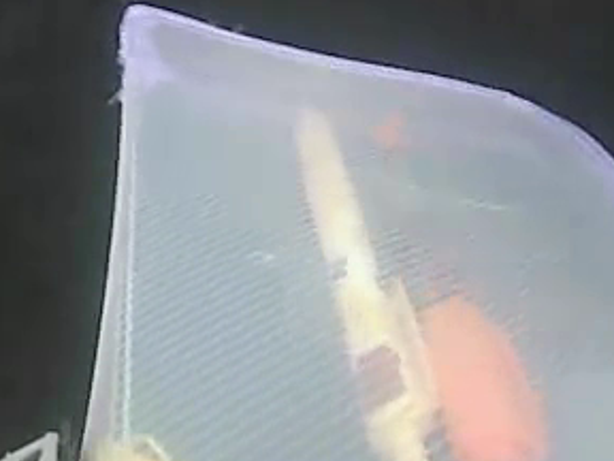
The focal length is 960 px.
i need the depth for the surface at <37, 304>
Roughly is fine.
0.29 metres
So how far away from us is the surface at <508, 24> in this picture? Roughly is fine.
0.37 metres
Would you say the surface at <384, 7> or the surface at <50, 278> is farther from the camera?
the surface at <384, 7>
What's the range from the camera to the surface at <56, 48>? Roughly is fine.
0.32 metres
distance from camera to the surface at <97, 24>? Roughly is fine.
0.33 metres
